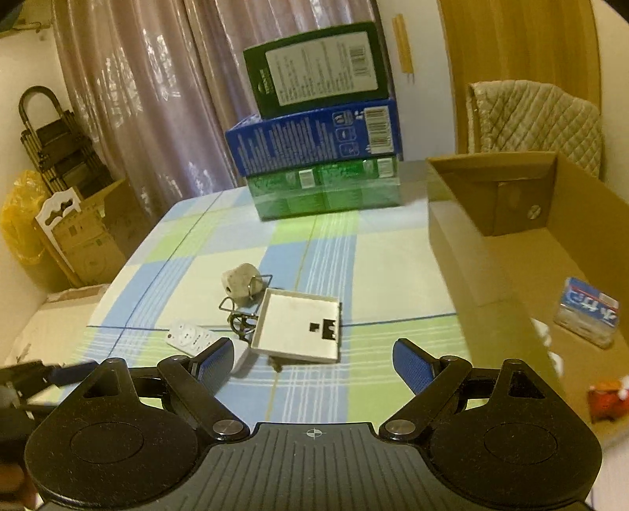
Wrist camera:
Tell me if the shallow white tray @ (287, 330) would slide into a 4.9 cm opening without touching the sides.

No.

